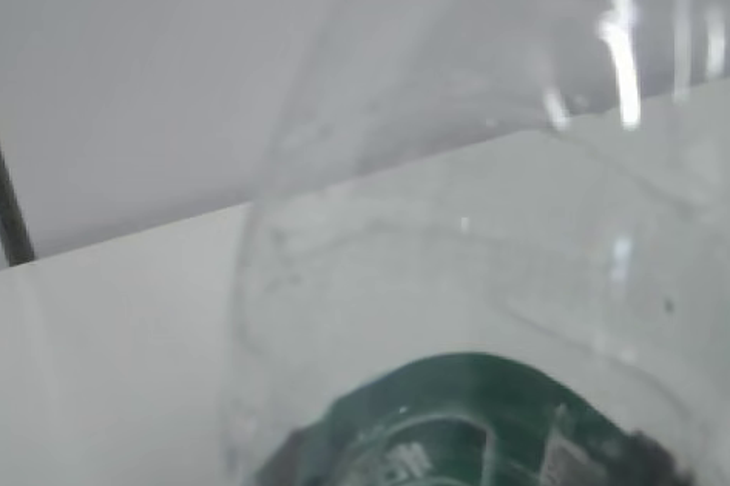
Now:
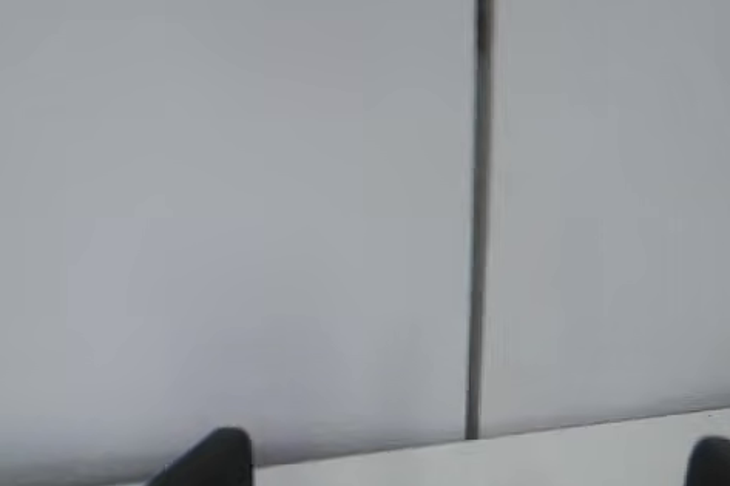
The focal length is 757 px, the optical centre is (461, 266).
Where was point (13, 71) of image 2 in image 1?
out of view
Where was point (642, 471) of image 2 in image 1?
[351, 219]
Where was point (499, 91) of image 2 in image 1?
out of view
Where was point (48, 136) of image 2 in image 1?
out of view
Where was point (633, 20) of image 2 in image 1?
out of view
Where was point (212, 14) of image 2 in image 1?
out of view
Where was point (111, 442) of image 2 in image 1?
out of view
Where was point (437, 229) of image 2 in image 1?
out of view
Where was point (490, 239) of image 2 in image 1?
out of view
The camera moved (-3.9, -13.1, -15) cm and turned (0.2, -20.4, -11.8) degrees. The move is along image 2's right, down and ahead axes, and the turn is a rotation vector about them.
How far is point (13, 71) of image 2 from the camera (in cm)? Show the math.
Match in image 1: out of view, so can't triangulate
Depth ≈ 26.9 cm
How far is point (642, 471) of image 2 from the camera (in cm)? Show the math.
Match in image 1: (351, 219)
Lens distortion: small
Corrected for the turn = (351, 219) rotated by (-0.2, 20.4, 11.8) degrees = (634, 227)
Disparity in y = 227 - 471 = -244 px
Pixels from centre = 227 - 266 = -39 px
Depth = (focal length · move down - pixels from centre · move ahead) / disparity = (757 · (-13.1) - (-39) · (-15)) / (-244) = (-9916.7 - 585) / (-244) = -10501.7 / (-244) = 43.0 cm
